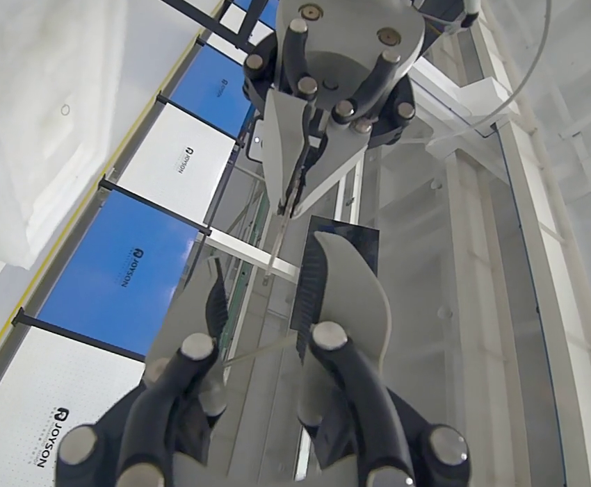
Input: Is the spot at column 132, row 372 less than 1 m away from where the picture was taken? Return a boolean.
Output: False
Input: What's farther from the viewpoint: the spot at column 482, row 114 or the spot at column 69, row 345?
Output: spot at column 482, row 114
Input: What's the camera's distance to the spot at column 97, row 291? [meters]
Output: 2.65
Input: how far away is the spot at column 434, row 398 from the camera in this shot
[meters]
Output: 3.72
Input: What's the distance from my viewpoint to the spot at column 378, row 485? [meters]
Output: 0.05
Input: Please tell me the depth of the spot at column 573, row 264 as seen from the camera. [meters]
Output: 3.48
